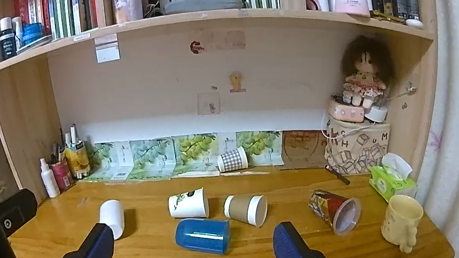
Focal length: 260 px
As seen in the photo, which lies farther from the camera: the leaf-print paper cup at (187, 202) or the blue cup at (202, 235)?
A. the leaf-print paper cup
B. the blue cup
A
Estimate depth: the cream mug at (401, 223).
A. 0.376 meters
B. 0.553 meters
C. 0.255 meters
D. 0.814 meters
A
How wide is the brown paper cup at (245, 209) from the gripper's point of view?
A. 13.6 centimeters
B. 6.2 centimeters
B
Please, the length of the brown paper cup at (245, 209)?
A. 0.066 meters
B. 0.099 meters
B
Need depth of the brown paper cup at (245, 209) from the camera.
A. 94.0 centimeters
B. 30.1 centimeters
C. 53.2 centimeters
C
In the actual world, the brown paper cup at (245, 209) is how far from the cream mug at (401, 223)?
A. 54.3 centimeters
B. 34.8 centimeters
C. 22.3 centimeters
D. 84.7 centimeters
B
